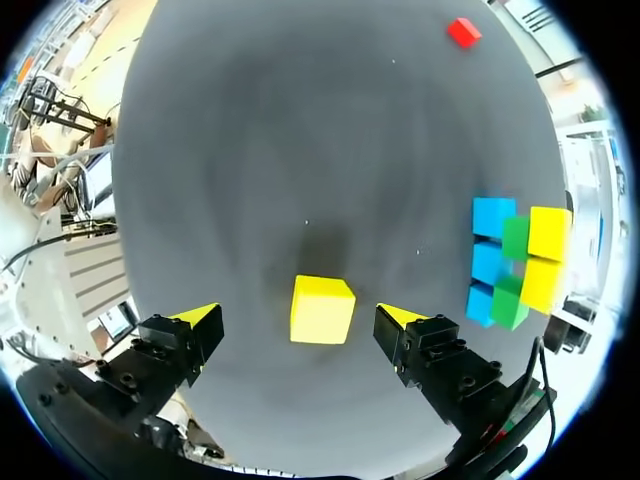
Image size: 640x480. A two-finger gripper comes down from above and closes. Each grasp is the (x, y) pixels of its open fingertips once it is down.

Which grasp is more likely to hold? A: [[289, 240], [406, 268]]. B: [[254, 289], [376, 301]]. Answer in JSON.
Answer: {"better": "B", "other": "misses"}

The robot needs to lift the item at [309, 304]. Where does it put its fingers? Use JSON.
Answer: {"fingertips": [[274, 295], [357, 305]]}

